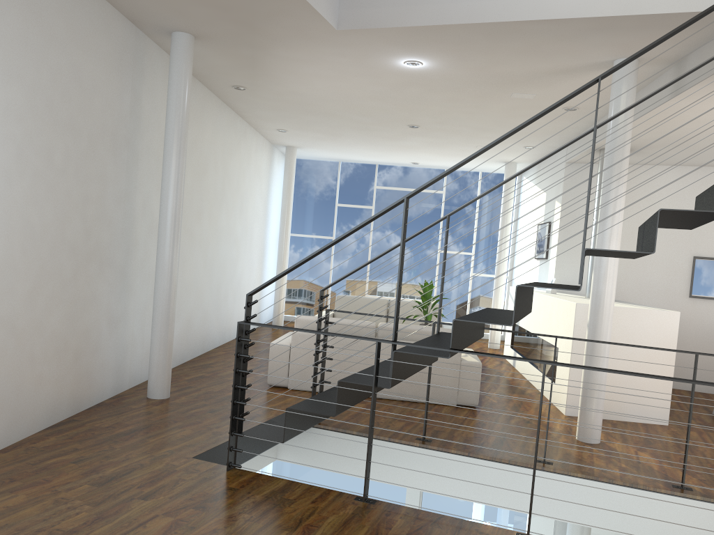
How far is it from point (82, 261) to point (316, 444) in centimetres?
176

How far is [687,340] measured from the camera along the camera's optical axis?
240 inches

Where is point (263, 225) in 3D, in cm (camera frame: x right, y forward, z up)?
(-120, 793, 75)

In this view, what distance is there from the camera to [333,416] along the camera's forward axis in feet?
9.12

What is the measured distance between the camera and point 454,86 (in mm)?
4715

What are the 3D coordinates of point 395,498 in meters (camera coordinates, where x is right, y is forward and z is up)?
(0.57, 9.08, -3.16)

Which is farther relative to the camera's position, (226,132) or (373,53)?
(226,132)

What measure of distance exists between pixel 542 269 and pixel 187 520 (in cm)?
555

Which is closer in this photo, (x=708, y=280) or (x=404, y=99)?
(x=404, y=99)

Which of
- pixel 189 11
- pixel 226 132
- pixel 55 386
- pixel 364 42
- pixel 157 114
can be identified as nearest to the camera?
pixel 55 386

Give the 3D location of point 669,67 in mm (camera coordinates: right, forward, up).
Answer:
(1975, 3903, 1364)

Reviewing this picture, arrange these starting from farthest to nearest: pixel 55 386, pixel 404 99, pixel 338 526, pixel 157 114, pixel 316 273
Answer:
1. pixel 316 273
2. pixel 404 99
3. pixel 157 114
4. pixel 55 386
5. pixel 338 526

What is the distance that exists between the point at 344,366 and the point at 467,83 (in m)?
2.30

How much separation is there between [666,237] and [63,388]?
552 cm

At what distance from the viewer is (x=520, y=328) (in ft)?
21.6

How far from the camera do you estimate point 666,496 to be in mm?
3147

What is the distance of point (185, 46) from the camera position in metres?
4.00

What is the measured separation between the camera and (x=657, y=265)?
617 cm

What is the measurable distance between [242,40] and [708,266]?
4.89 meters

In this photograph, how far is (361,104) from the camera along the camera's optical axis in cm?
553

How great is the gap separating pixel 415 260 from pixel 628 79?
5412mm

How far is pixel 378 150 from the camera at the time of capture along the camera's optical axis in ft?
25.6

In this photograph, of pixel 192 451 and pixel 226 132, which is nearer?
pixel 192 451
